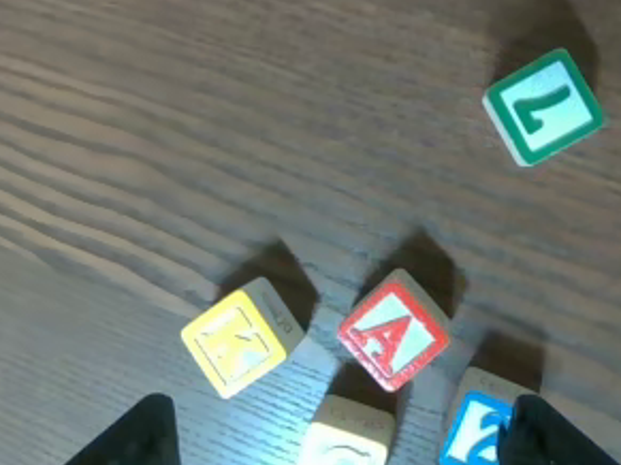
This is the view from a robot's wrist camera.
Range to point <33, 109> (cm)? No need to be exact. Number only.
29
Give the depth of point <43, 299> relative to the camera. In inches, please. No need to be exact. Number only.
12
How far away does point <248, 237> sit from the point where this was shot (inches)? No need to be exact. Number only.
11
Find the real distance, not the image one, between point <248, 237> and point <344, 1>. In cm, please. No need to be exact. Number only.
10
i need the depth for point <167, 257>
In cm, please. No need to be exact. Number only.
29
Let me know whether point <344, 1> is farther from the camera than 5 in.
yes
